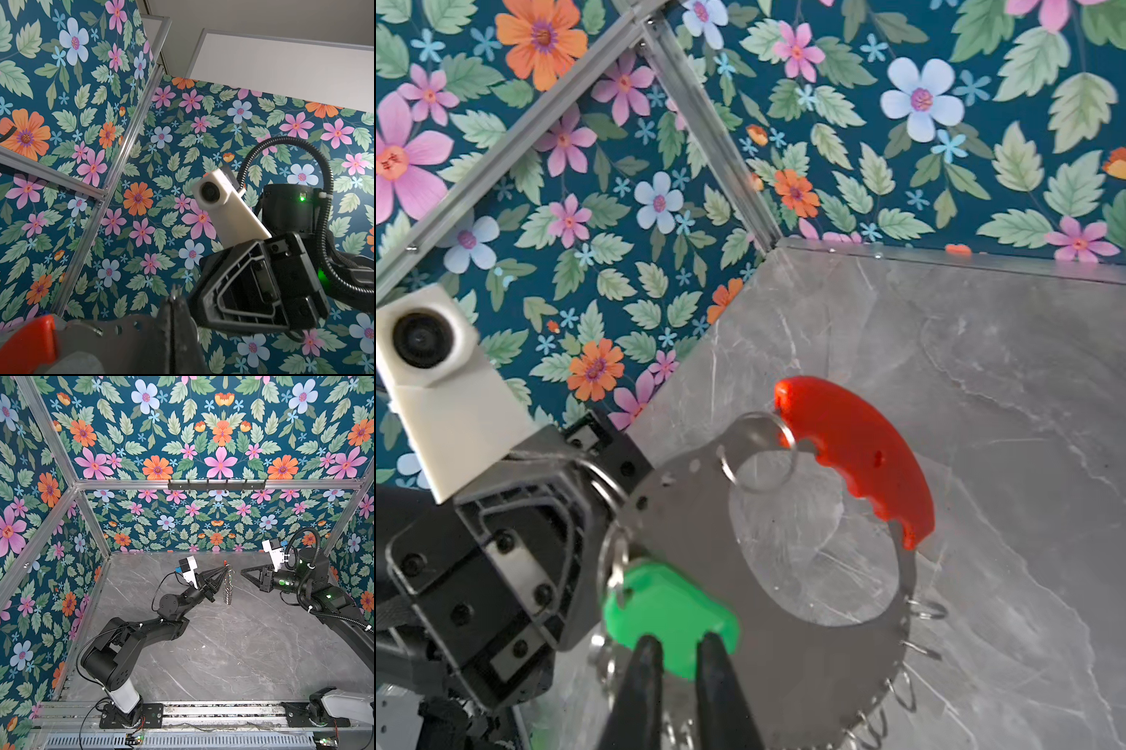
From the camera's viewpoint, is the grey bench @ column 1077, row 486 closer in than the surface at column 674, row 48? Answer: Yep
Quick check: how far is the surface at column 1101, row 123 from the grey bench @ column 1077, row 486 (millimeters)? Answer: 286
I'm checking: the surface at column 859, row 556 further than 300 mm from the camera? Answer: Yep
Looking at this photo, what's the depth of the surface at column 1072, row 342 (millimeters)? Answer: 504
Guess how far the surface at column 1101, row 123 is from the lens. Measure in millimeters. Answer: 468
How far into the scene is the surface at column 915, row 0, counting from the camera (millimeters)? Answer: 479
Camera-to-surface at column 682, row 371 range (millimeters)? Answer: 784
the depth at the surface at column 1024, row 486 (millimeters)? Answer: 446
